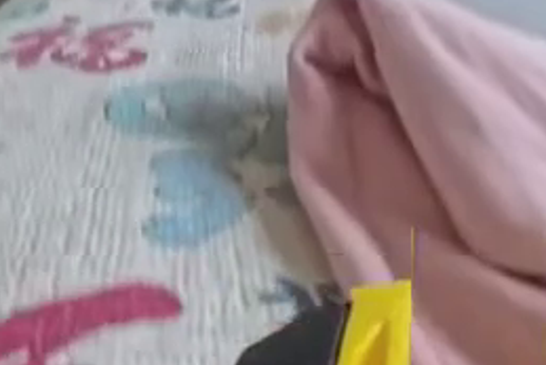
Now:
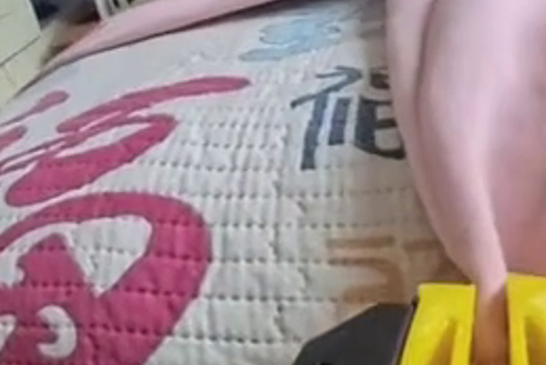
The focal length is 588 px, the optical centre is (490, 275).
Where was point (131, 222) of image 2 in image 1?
out of view
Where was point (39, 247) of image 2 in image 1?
out of view
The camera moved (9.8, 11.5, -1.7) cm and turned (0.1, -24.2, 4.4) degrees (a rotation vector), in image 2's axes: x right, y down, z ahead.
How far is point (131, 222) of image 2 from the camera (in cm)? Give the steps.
Same point in image 1: out of view, so can't triangulate
Estimated depth ≈ 19.8 cm
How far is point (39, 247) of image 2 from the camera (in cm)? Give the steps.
Same point in image 1: out of view, so can't triangulate
Estimated depth ≈ 18.7 cm
